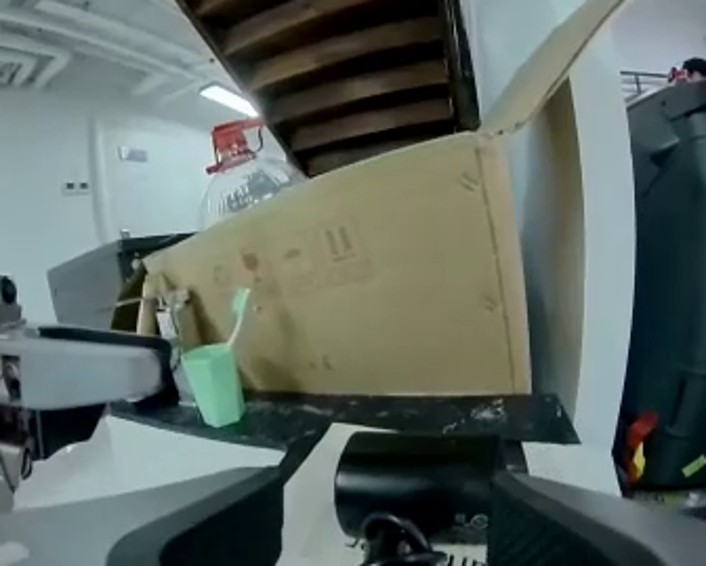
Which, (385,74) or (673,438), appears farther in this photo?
(385,74)

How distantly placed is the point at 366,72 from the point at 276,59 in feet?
1.750

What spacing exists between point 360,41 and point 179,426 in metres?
1.903

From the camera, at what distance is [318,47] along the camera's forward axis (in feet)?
5.255

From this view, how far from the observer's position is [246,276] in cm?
39.4

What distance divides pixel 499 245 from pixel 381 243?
11.5 centimetres

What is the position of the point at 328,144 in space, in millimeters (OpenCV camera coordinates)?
(-179, -974, 2173)

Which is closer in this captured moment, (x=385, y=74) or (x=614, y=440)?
(x=614, y=440)

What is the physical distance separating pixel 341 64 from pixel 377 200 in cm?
177.2

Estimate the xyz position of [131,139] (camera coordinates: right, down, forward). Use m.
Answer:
(-1.882, -1.232, 2.358)

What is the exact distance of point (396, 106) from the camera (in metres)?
1.928

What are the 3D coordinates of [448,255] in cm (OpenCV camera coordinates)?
(9.2, -2.8, 30.0)

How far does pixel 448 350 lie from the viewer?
0.336 metres

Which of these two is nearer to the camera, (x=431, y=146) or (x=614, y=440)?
(x=431, y=146)

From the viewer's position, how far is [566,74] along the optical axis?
0.204 metres

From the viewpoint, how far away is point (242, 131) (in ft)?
1.837

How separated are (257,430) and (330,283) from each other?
0.647ft

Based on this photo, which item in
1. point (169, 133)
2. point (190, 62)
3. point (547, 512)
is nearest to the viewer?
point (547, 512)

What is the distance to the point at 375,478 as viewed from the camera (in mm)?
166

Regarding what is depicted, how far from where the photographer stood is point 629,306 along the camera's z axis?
0.426 m

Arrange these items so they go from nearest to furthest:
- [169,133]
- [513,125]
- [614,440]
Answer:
1. [513,125]
2. [614,440]
3. [169,133]

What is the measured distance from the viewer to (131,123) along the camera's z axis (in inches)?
92.03

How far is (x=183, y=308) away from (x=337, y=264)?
0.813ft
